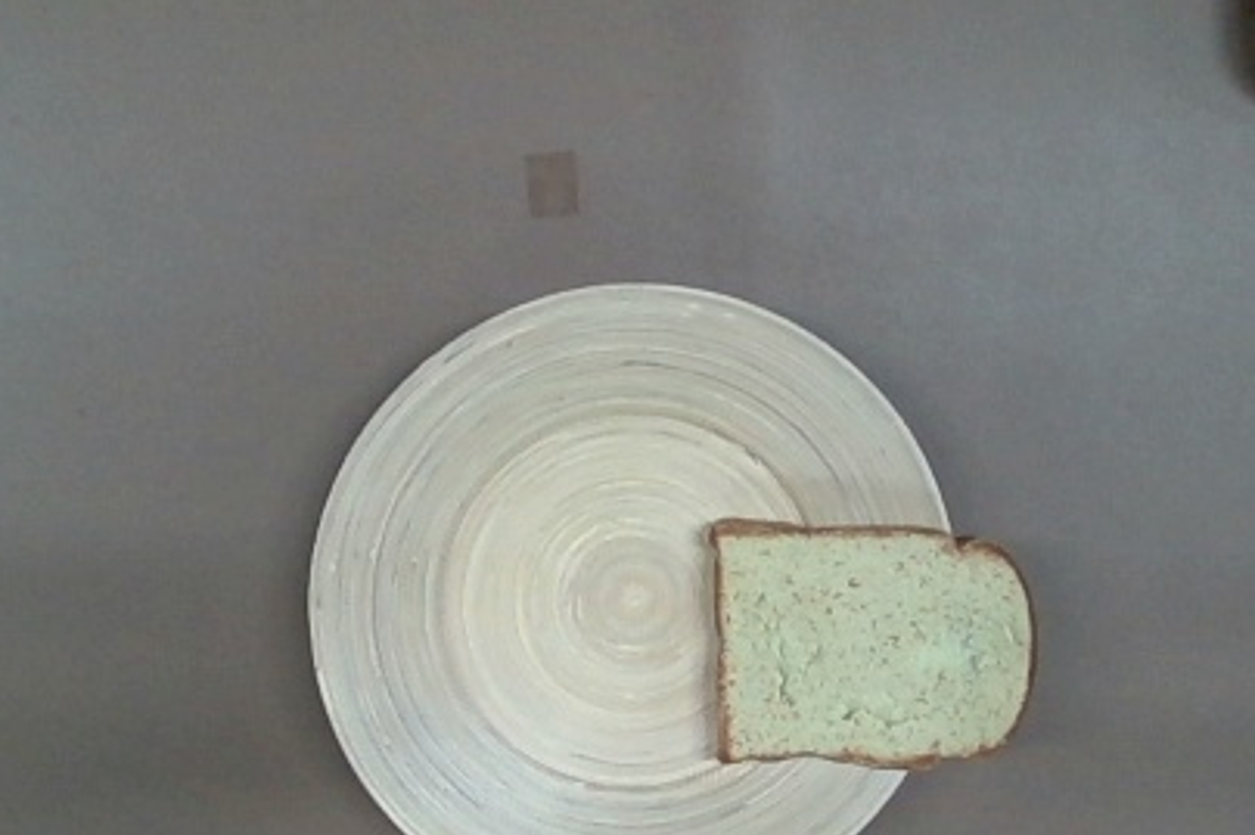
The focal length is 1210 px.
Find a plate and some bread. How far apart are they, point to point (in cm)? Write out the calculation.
Plate: pixel (511, 600), depth: about 58.5 cm
Bread: pixel (874, 640), depth: about 54.6 cm
Difference in the image plane: about 16.8 cm
Depth difference = 58.5 - 54.6 = 3.9 cm
Straight-line distance = sqrt(difference in the image plane^2 + depth difference^2) = sqrt(16.8^2 + 3.9^2) = 17.2 cm
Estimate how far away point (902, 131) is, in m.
0.567
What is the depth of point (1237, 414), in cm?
58.4
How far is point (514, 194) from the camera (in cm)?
57.2
